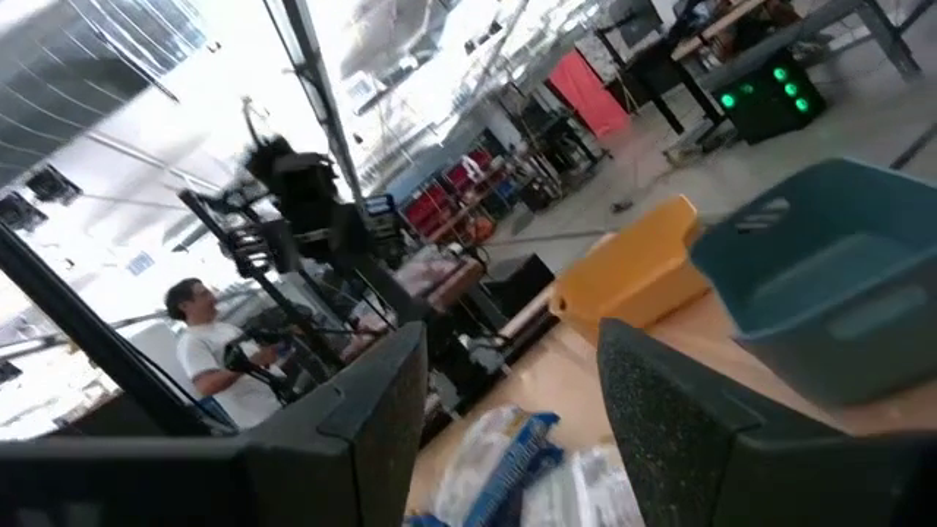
### how far is the hand from the teal bin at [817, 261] at the finger tips
Around 17.7 inches

